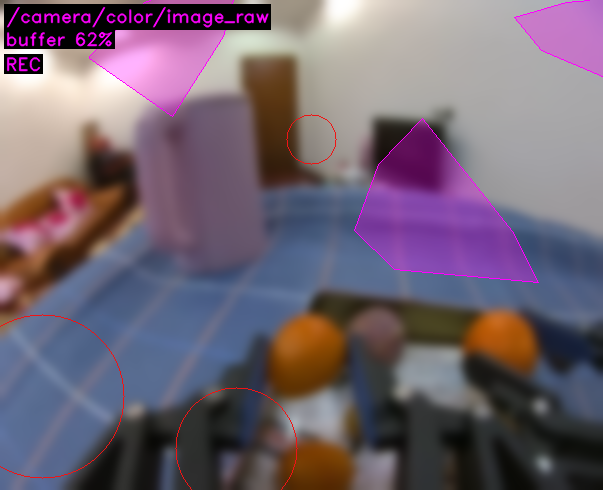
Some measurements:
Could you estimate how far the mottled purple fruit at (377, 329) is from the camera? 6.3 inches
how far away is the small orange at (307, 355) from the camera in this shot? 4.0 inches
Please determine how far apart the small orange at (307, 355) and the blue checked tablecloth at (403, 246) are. 11.2 inches
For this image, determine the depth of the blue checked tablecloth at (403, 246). 13.7 inches
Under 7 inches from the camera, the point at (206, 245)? No
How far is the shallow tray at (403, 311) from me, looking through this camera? 7.5 inches
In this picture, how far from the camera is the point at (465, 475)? 1.6 inches
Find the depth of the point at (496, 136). 41.9 inches
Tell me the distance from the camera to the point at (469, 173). 52.2 inches
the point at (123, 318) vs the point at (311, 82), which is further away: The point at (311, 82)
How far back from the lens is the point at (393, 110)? 74.9 inches
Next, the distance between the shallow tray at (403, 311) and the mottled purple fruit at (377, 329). 1.7 inches
